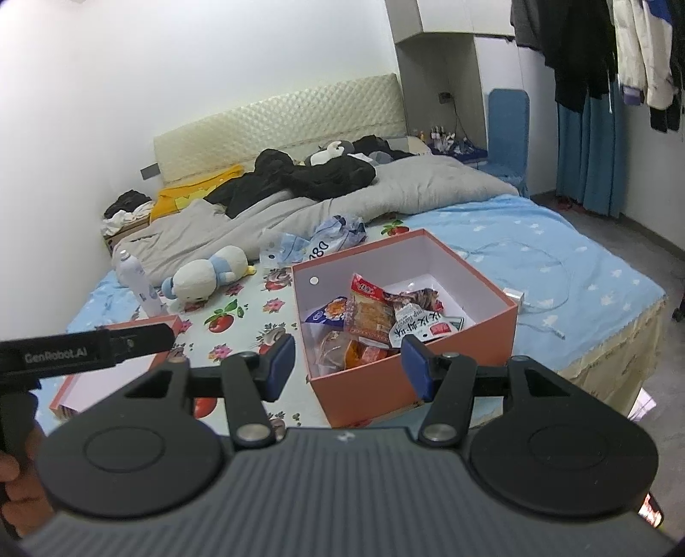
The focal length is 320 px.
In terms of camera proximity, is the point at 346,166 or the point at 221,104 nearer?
the point at 346,166

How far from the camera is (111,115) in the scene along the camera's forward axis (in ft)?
5.81

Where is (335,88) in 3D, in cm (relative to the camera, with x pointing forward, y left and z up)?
(197.3, 8.3, 122.6)

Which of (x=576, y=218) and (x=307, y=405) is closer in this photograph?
(x=307, y=405)

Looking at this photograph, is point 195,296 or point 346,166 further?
point 346,166

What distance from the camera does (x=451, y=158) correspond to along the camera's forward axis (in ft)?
4.52

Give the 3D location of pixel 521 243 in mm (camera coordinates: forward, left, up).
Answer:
(778, -477, 60)

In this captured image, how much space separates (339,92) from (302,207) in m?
1.33

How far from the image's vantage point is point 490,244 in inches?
31.43

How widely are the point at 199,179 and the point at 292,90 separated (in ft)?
3.00

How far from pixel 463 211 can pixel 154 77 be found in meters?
2.31

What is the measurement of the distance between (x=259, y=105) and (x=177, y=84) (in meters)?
0.69

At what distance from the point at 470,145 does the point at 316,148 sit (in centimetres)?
109.8

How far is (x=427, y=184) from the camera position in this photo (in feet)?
3.49

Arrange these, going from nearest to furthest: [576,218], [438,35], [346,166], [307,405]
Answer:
1. [307,405]
2. [346,166]
3. [438,35]
4. [576,218]

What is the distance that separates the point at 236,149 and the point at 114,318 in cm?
155.3

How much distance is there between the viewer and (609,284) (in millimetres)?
542

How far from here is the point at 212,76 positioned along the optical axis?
1839mm

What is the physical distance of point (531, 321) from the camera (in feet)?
1.72

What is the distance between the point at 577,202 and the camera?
2045mm

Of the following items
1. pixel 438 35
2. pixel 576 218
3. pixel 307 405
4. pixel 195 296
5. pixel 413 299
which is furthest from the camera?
pixel 576 218

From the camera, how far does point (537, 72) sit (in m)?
1.66

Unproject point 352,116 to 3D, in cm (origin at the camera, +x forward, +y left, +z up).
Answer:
(206.9, -3.7, 104.7)
